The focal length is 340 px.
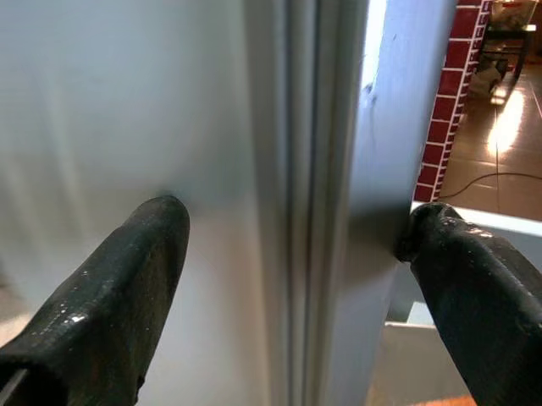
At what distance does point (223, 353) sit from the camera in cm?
13.9

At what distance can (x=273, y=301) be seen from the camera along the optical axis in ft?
0.36

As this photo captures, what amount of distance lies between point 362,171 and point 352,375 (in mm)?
93

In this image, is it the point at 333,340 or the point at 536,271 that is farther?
the point at 333,340

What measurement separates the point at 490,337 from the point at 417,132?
0.157ft

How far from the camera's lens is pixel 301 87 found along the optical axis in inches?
2.85

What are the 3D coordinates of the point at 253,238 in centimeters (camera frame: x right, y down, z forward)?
(-0.5, 1.1, 10.1)

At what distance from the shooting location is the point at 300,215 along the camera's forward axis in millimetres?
89

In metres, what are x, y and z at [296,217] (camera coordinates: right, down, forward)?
(0.007, 0.005, 0.090)

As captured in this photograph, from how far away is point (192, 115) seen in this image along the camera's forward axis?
0.289 feet

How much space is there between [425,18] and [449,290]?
0.06 meters

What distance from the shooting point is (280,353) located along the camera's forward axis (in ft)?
0.41

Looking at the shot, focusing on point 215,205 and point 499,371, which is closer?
point 499,371

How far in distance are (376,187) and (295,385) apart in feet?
0.30

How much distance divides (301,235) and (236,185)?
0.02 metres

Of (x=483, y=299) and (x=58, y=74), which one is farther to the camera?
(x=58, y=74)

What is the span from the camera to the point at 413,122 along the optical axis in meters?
0.08

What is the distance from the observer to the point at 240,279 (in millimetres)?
113

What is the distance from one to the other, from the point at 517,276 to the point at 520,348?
0.01 metres

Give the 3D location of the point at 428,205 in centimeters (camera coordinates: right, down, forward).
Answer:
(4.3, 0.2, 9.3)

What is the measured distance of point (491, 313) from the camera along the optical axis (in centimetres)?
6.5
